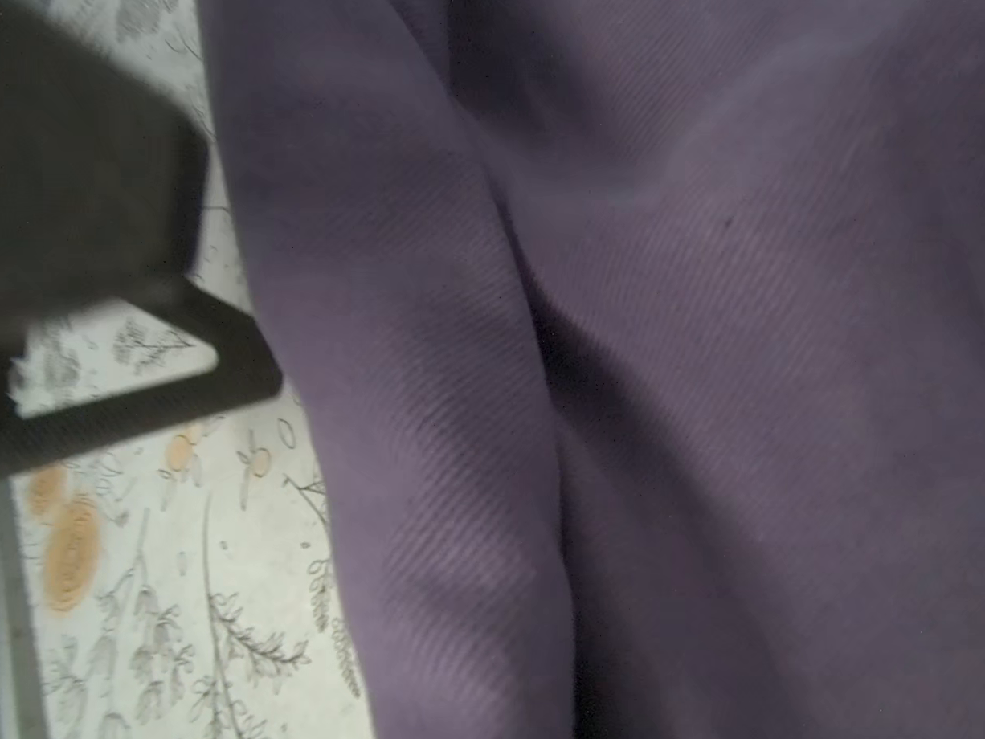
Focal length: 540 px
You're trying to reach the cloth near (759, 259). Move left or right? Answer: right
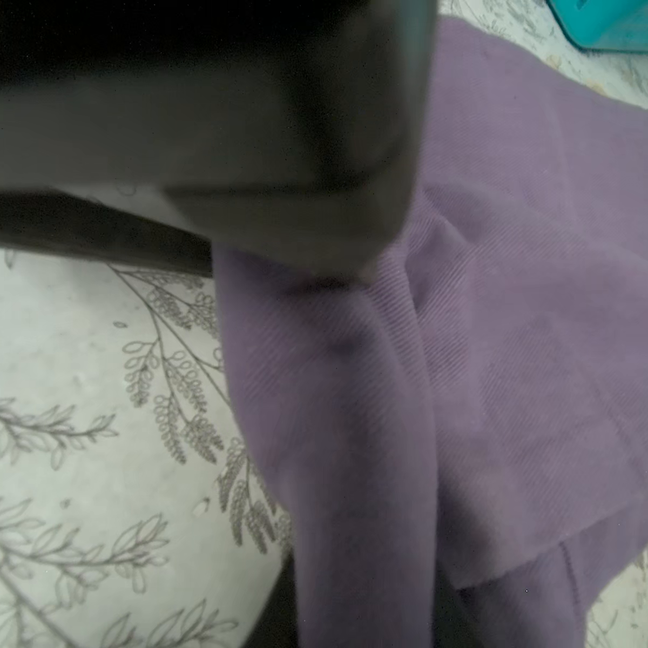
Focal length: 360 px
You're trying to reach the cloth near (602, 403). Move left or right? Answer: right
